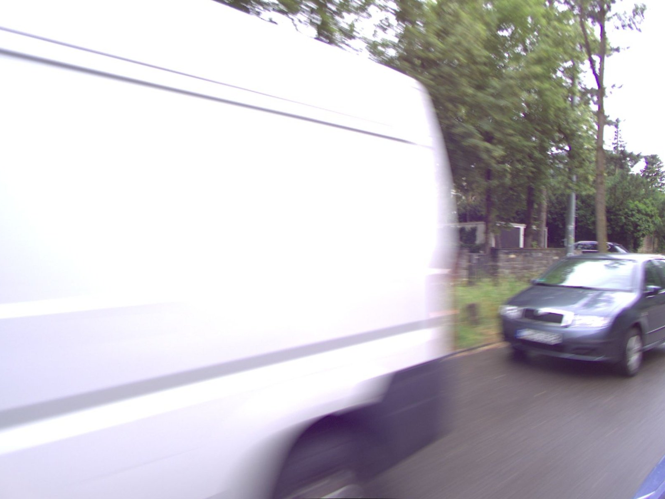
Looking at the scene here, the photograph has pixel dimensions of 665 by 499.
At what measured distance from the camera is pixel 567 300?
16.7ft

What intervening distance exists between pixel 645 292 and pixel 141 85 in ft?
19.6

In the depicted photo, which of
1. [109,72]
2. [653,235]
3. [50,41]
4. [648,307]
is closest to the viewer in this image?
[50,41]

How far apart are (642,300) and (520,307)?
1436mm

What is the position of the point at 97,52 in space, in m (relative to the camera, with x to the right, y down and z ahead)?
(-0.73, -0.59, 1.32)

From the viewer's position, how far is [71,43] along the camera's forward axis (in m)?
1.28

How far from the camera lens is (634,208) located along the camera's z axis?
23537mm

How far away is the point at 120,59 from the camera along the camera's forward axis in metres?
1.32

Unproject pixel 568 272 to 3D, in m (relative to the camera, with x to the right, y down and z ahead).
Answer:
(4.06, 0.38, 6.90)

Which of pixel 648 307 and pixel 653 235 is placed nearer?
pixel 648 307

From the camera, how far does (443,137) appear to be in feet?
7.66

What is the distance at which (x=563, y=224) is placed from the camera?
1032 inches

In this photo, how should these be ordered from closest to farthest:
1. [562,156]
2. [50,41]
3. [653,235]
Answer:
[50,41], [562,156], [653,235]

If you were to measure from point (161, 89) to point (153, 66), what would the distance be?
15 centimetres

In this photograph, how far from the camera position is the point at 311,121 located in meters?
1.61

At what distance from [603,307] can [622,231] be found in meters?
25.1

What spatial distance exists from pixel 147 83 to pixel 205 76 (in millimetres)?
196

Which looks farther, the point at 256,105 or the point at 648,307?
the point at 648,307

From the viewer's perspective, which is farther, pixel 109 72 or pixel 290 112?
pixel 290 112

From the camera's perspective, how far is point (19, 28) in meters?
1.19

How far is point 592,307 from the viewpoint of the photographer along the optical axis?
15.7ft

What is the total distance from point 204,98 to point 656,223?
34.3m

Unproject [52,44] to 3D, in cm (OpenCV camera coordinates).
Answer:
(-82, -58, 124)
